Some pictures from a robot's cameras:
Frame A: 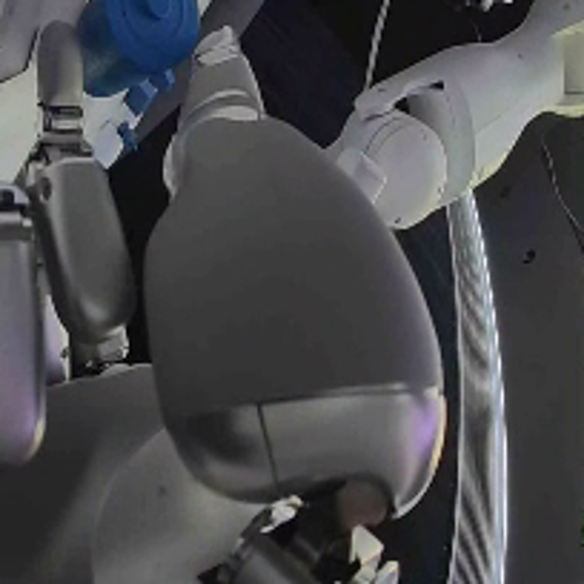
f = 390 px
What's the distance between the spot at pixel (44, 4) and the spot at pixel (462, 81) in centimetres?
36.8 centimeters
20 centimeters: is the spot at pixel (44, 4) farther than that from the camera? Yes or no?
No
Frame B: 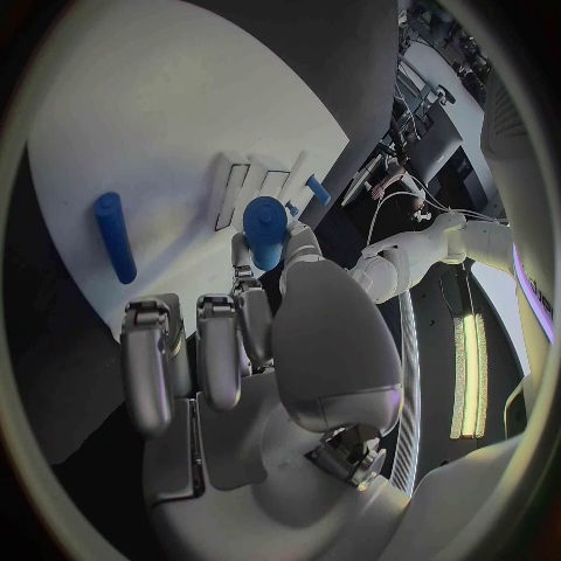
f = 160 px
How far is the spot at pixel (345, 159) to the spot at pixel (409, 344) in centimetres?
276.9 centimeters
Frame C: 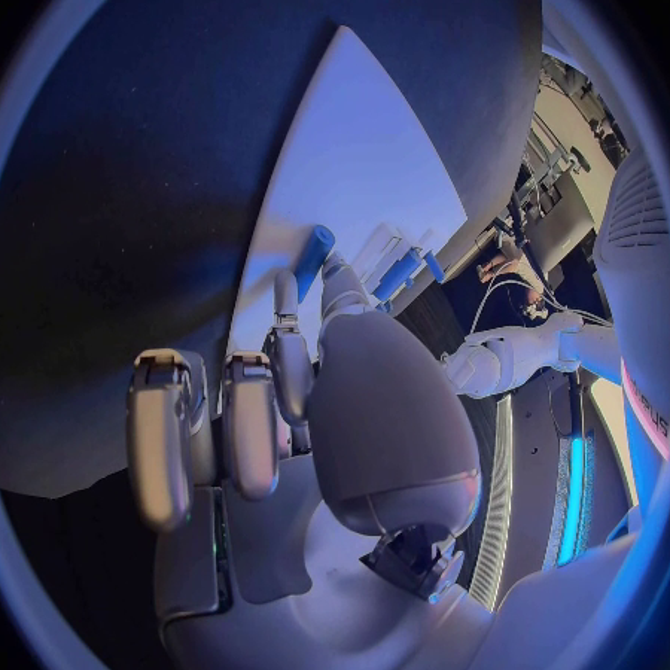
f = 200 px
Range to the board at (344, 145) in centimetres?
8.0 centimeters
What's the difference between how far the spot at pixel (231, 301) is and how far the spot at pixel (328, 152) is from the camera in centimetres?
4.3 centimeters
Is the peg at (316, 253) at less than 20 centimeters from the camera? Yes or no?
Yes
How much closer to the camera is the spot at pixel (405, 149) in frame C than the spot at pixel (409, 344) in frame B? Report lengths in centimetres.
181.7 centimeters
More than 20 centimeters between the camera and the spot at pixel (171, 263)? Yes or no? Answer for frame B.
No
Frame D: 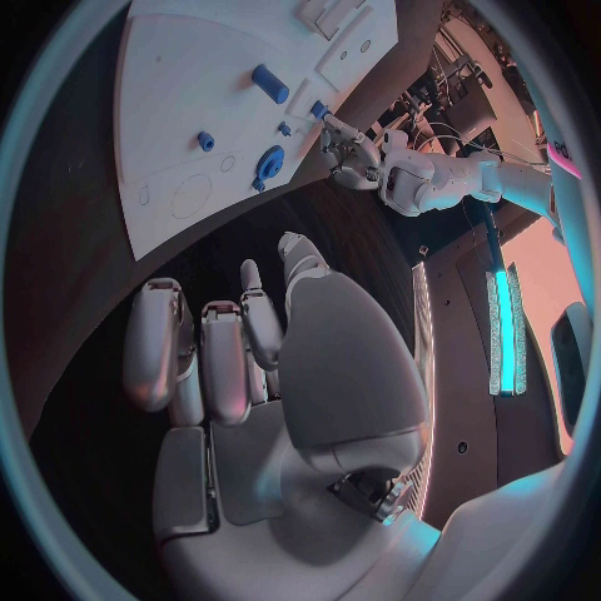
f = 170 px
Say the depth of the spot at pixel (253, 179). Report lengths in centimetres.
28.5 centimeters
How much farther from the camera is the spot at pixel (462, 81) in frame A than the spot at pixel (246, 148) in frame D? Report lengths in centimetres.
14.8 centimeters
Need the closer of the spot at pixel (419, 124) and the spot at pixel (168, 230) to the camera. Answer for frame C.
The spot at pixel (168, 230)
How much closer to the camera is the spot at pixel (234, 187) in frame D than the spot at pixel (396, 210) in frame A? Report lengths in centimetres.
8.7 centimeters
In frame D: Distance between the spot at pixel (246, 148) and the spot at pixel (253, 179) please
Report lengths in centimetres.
8.6 centimeters
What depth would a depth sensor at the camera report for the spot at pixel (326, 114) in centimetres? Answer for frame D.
23.1 centimeters
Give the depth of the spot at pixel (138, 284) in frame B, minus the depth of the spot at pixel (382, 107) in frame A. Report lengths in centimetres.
-24.0 centimeters
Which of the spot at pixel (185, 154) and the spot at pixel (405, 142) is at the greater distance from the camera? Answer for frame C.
The spot at pixel (405, 142)
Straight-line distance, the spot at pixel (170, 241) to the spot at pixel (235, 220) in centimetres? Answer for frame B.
6.2 centimeters
